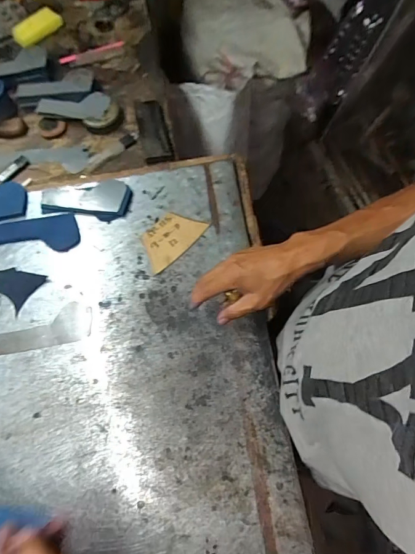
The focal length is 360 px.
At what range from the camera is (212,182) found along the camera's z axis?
0.650m

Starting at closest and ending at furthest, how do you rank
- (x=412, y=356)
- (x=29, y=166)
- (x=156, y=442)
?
1. (x=412, y=356)
2. (x=156, y=442)
3. (x=29, y=166)

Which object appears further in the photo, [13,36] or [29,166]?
[13,36]

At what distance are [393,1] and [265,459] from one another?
1653 mm

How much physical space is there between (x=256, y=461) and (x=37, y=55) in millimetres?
941

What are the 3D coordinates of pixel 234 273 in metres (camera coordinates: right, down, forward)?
(0.031, 0.000, 0.445)

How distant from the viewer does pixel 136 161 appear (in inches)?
27.71

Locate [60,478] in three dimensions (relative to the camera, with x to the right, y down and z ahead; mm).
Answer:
(-202, 276, 446)

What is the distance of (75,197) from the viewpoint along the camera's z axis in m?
0.635

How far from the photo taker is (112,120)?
73.5 cm

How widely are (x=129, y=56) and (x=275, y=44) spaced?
47.3cm

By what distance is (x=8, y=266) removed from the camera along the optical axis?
0.585m

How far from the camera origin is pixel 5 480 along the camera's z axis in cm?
44.3

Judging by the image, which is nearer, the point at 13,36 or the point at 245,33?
the point at 13,36

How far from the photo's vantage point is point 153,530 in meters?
0.422

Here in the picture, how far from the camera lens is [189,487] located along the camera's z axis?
446mm

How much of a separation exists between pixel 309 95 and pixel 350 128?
0.347 meters

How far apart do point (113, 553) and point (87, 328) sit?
30.9 centimetres

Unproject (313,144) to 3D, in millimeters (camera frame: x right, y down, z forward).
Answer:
(497, -609, 1822)

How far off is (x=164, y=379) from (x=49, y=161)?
484 mm

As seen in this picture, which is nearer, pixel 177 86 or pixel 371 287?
pixel 371 287

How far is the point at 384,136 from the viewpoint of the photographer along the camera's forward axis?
5.485 ft

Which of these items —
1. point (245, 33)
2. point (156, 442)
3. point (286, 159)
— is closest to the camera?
point (156, 442)
